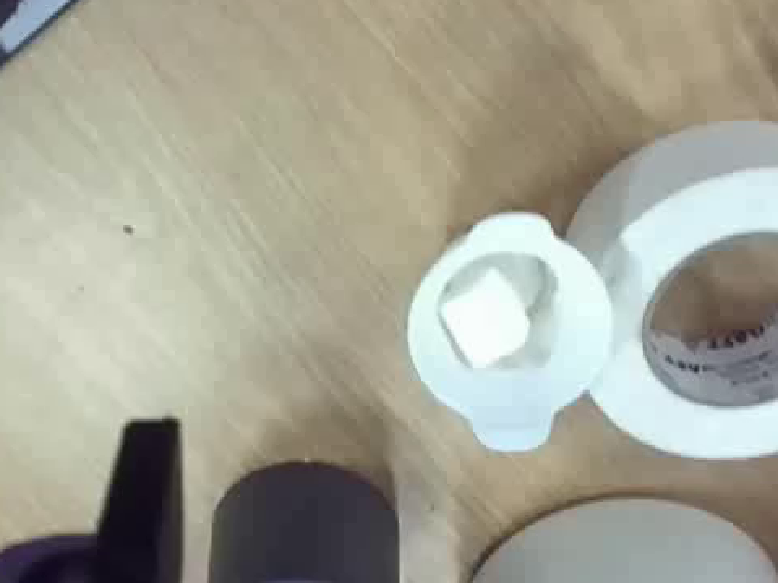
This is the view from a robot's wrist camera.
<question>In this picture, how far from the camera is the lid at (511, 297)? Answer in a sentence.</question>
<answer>It's about 487 mm away.</answer>
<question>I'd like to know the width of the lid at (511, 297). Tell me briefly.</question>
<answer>About 77 mm across.</answer>
